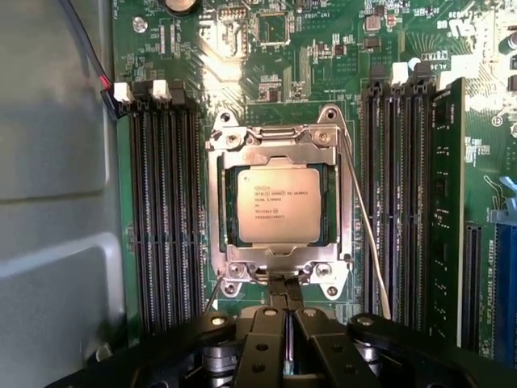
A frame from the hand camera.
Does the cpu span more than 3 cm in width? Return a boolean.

true

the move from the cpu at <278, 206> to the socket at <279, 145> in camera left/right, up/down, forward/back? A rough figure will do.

0 cm right, 3 cm up, 0 cm back

